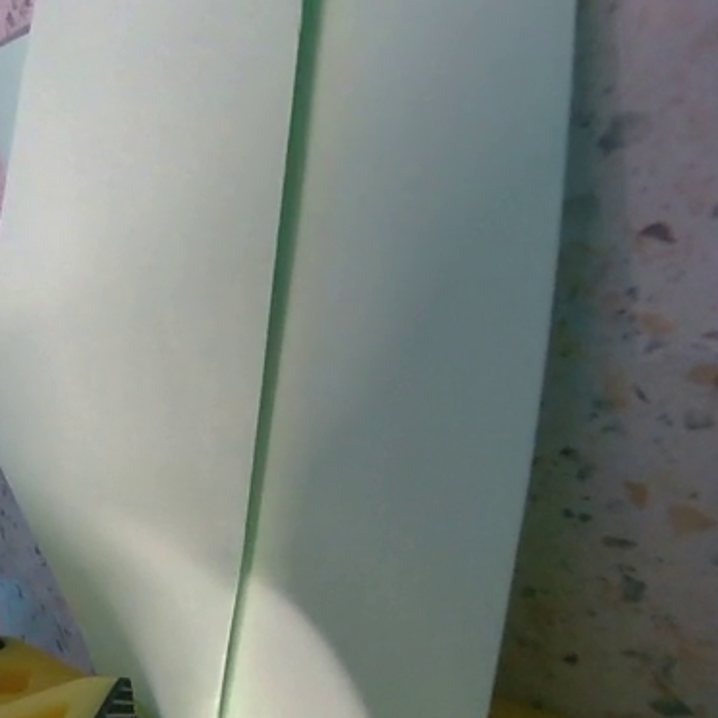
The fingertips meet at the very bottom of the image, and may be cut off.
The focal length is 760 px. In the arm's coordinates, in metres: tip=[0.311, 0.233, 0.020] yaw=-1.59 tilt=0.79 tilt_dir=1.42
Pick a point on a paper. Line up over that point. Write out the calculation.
Paper: at (396, 446)
Where the gripper would land: (307, 681)
Gap right in the picture ≈ 0.011 m
Gap up in the picture ≈ 0.036 m
Picture right, in the arm's axes = (cos(yaw), sin(yaw)) = (cos(-1.59), sin(-1.59)) = (-0.019, -1.000)
Picture up, in the arm's axes = (-sin(yaw), cos(yaw)) = (1.000, -0.019)
Move = gap right × picture right + gap up × picture up = 0.011 × (-0.019, -1.000) + 0.036 × (1.000, -0.019) = (0.036, -0.012) m
New position = tip + move = (0.311, 0.233) + (0.036, -0.012) = (0.347, 0.221) m
Distance to move = √(0.036² + (-0.012)²) = 0.038 m
Lined up before moving (within 0.02 m)? 0.038 ≥ 0.02, so no
